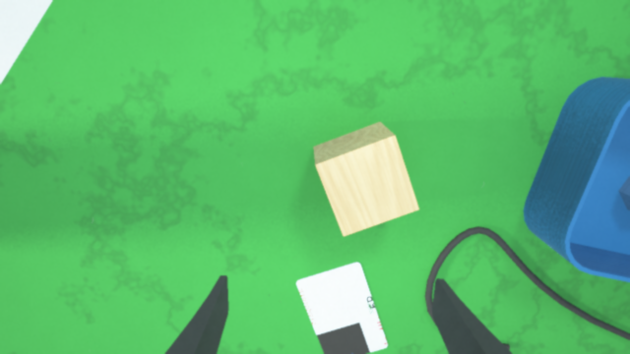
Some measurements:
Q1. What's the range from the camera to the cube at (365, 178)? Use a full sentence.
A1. The image puts the cube at (365, 178) at a depth of 25.9 cm.

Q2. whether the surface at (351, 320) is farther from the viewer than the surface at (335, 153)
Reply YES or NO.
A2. YES.

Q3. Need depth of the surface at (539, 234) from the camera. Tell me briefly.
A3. The depth of the surface at (539, 234) is 30.8 cm.

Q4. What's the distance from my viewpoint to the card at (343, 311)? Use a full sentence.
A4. The distance between the lens and the card at (343, 311) is 34.5 cm.

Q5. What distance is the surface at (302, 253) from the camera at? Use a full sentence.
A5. The range from the camera to the surface at (302, 253) is 33.0 cm.

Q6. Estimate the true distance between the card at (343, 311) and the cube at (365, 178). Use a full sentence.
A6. From the card at (343, 311) to the cube at (365, 178) it is 14.0 cm.

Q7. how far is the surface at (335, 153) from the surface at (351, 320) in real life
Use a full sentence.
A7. The distance separating the surface at (351, 320) and the surface at (335, 153) is roughly 15.9 cm.

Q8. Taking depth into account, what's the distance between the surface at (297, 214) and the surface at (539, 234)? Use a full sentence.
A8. The actual distance between the surface at (297, 214) and the surface at (539, 234) is close to 18.0 cm.

